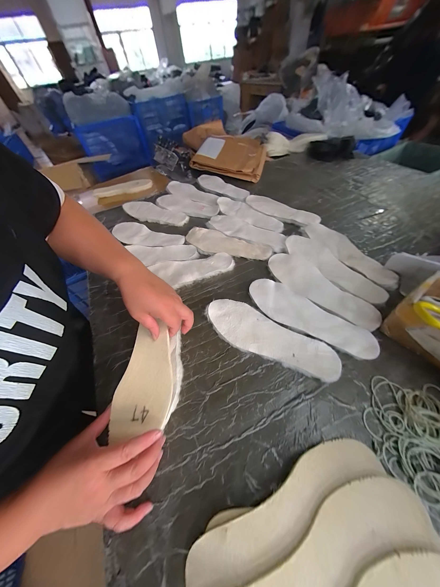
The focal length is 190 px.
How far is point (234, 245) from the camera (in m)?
0.525
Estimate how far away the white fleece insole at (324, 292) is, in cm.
42.0
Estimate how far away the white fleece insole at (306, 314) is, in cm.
38.4
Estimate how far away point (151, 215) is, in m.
0.660
